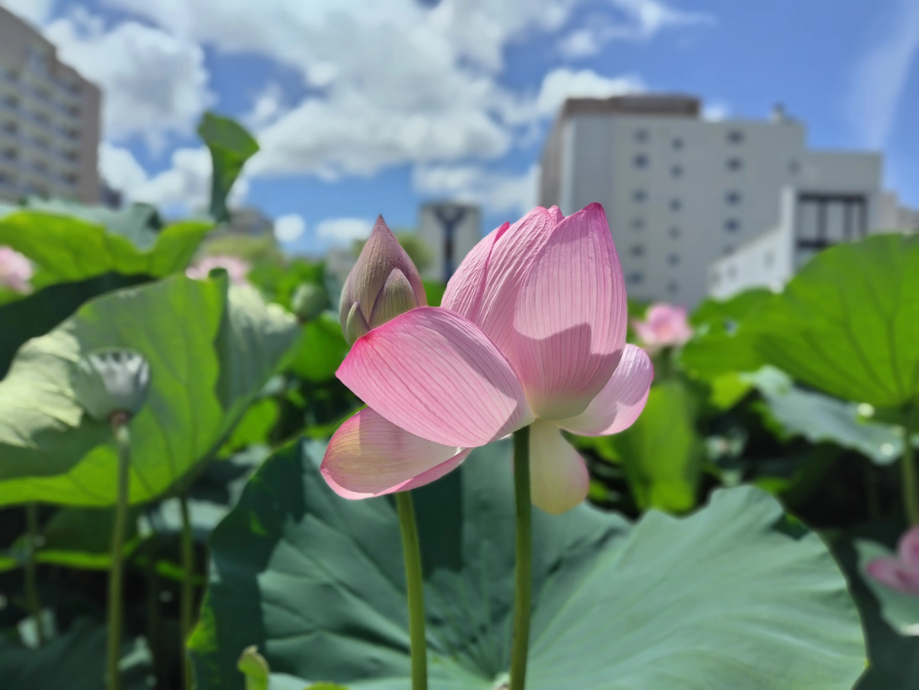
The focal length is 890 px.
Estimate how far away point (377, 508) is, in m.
0.756
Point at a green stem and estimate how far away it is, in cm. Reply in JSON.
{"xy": [33, 571], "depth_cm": 101.4}
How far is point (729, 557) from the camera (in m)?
0.696
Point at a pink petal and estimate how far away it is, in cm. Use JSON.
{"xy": [571, 317], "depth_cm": 46.9}
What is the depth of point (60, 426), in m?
0.718
